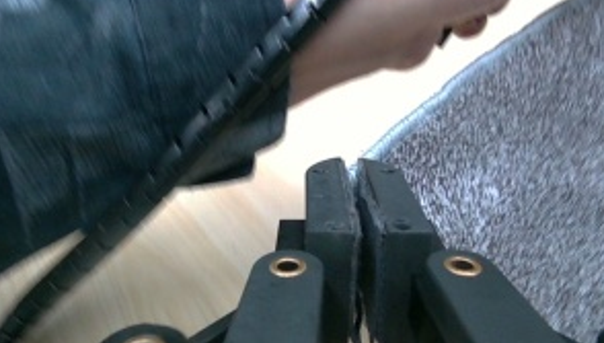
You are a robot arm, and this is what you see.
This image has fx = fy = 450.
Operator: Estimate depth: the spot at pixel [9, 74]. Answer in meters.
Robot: 0.133 m
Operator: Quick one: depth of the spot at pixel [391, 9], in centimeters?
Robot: 14.7 cm
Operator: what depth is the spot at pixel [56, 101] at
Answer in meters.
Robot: 0.136 m
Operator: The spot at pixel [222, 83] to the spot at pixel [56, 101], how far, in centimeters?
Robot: 5.0 cm
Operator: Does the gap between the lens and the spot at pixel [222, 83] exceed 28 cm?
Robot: nope
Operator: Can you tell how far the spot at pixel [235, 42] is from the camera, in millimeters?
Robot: 143 mm
